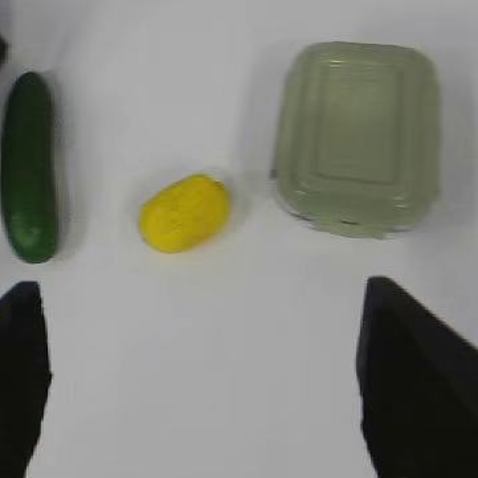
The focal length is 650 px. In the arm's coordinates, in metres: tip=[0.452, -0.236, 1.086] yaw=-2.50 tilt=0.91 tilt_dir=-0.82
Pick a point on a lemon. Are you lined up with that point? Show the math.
Lemon: at (186, 213)
Going straight down, the gripper lands at: (265, 460)
Gap right in the picture: about -0.044 m
Gap up in the picture: about 0.154 m
Picture right, in the arm's axes = (cos(yaw), sin(yaw)) = (cos(-2.50), sin(-2.50)) = (-0.801, -0.598)
Picture up, in the arm's axes = (-sin(yaw), cos(yaw)) = (0.598, -0.801)
Move = gap right * picture right + gap up * picture up = -0.044 * (-0.801, -0.598) + 0.154 * (0.598, -0.801) = (0.127, -0.097) m
Target = tip + move = (0.452, -0.236) + (0.127, -0.097) = (0.579, -0.333) m
Distance to move = sqrt(0.127^2 + (-0.097)^2) = 0.160 m
Lined up (within 0.02 m)? 0.160 >= 0.02, so no
